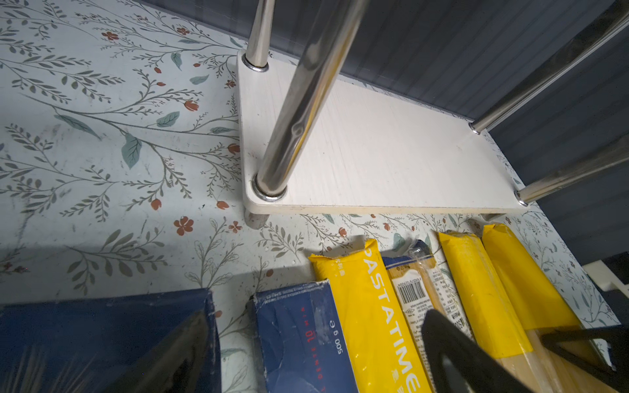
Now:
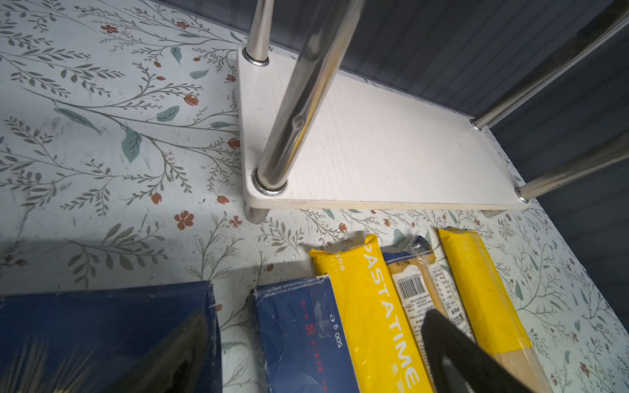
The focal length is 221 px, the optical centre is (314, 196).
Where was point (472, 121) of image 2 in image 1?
[471, 124]
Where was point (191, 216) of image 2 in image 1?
[190, 222]
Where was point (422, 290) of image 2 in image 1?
[422, 294]
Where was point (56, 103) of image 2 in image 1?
[56, 110]
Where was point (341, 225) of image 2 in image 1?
[341, 229]
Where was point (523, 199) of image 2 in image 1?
[522, 203]
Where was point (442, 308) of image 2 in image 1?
[442, 312]
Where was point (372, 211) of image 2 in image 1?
[372, 215]
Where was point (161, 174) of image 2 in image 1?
[160, 180]
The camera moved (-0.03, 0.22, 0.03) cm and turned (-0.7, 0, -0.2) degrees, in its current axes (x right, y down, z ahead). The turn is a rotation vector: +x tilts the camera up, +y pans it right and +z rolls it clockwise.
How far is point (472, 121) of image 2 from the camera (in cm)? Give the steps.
Same point in image 1: (471, 124)
Lens distortion: small
Without the rotation = (471, 124) rotated by (0.7, 0, 0.2) degrees = (472, 122)
Parallax in y = 122 - 121 = 1 px, too small to triangulate
Depth ≈ 46.6 cm
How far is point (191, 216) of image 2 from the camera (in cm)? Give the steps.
Same point in image 1: (190, 222)
Lens distortion: small
Without the rotation = (190, 222) rotated by (0.7, 0, 0.2) degrees = (190, 219)
Parallax in y = 219 - 216 = 3 px, too small to triangulate
Depth ≈ 21.0 cm
